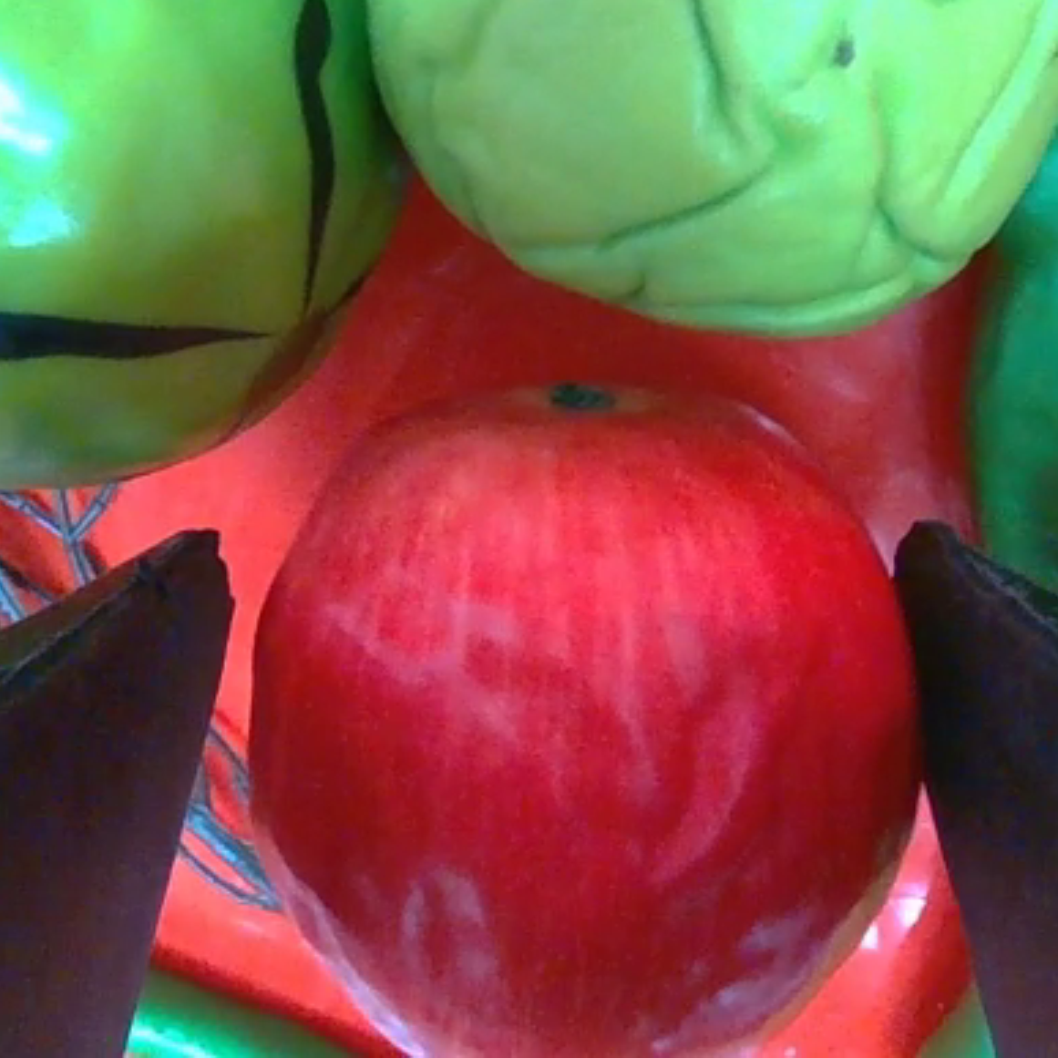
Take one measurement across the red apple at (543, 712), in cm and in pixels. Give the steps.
True size ≈ 6.8 cm
Endpoints: (250, 712), (914, 712)
Size in pixels = 914 - 250 = 664 px
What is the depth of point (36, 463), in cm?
11.1
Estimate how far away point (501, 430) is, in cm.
12.4
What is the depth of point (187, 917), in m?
0.212
